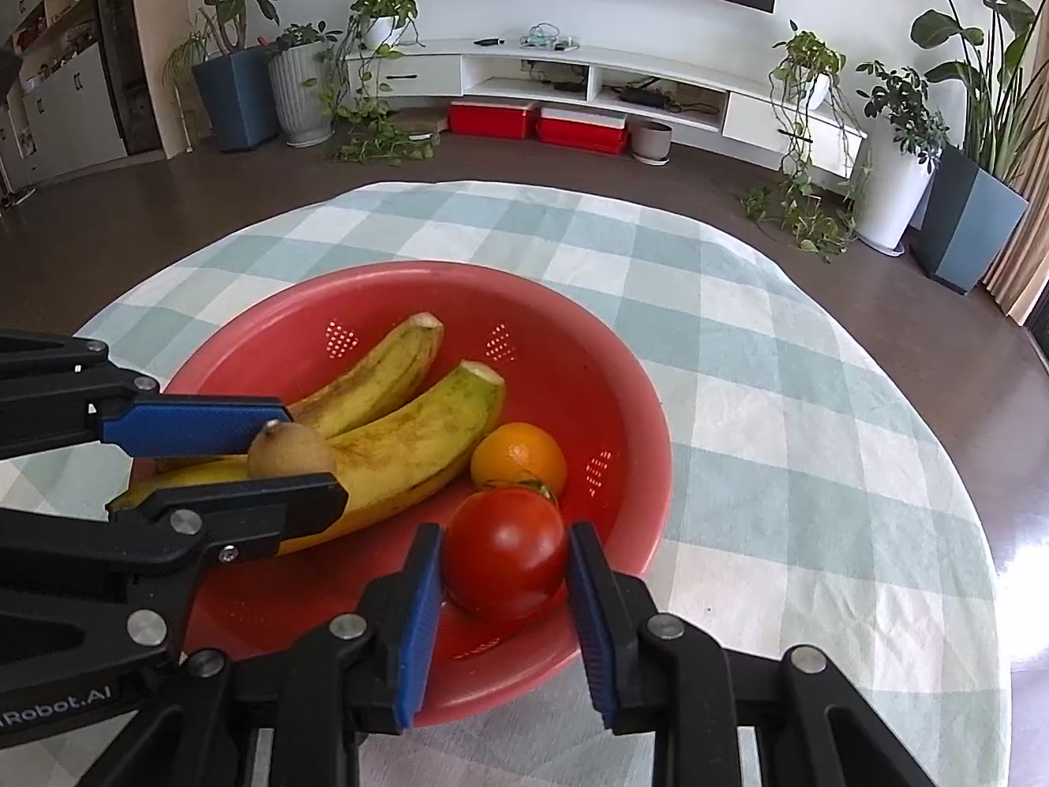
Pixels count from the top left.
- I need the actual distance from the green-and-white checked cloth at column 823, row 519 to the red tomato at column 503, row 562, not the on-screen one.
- 18.0 cm.
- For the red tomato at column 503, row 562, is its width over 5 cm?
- No.
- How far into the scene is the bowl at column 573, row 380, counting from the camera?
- 19.5 cm.
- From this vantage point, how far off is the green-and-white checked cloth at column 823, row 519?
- 19.3 cm.
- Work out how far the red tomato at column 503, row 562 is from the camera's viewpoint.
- 10.3 cm.
